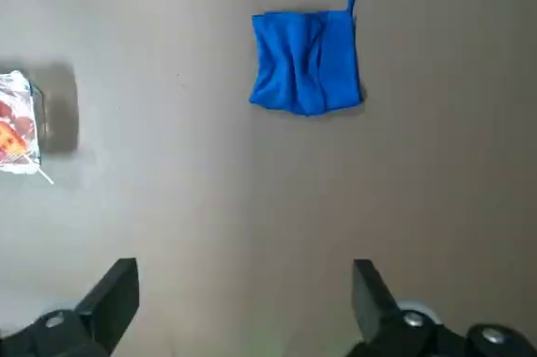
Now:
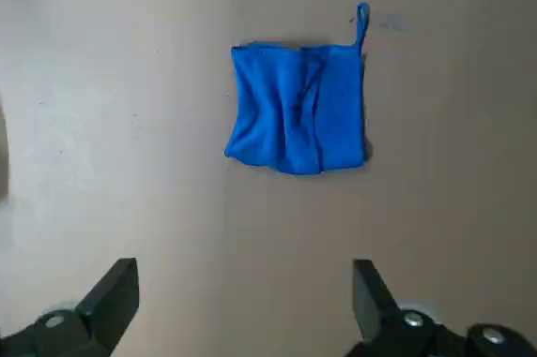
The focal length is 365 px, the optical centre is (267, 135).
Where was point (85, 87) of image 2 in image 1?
[139, 55]
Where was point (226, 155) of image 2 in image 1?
[250, 101]
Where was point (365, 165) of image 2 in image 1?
[361, 105]
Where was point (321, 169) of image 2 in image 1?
[326, 109]
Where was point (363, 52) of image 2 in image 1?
[354, 15]
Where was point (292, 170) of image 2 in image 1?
[303, 111]
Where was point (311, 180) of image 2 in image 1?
[318, 120]
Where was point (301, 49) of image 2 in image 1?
[306, 14]
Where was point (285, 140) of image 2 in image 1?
[297, 87]
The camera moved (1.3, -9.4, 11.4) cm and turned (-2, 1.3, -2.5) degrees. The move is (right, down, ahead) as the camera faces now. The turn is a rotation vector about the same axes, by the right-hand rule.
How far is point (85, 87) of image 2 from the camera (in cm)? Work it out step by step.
In image 1: (139, 55)
Lens distortion: small
Without the rotation = (139, 55) rotated by (2, -1.3, 2.5) degrees = (132, 35)
Shift in y = 35 - 87 = -52 px
Pixels from centre = 35 - 135 = -100 px
Depth = (focal length * move down - pixels from centre * move ahead) / shift = (365 * (-9.4) - (-100) * 11.4) / (-52) = (-3431 - (-1140)) / (-52) = -2291 / (-52) = 44.1 cm
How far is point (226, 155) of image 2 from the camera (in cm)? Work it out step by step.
In image 1: (250, 101)
Lens distortion: small
Without the rotation = (250, 101) rotated by (2, -1.3, 2.5) degrees = (243, 87)
Shift in y = 87 - 155 = -68 px
Pixels from centre = 87 - 135 = -48 px
Depth = (focal length * move down - pixels from centre * move ahead) / shift = (365 * (-9.4) - (-48) * 11.4) / (-68) = (-3431 - (-547.2)) / (-68) = -2883.8 / (-68) = 42.4 cm
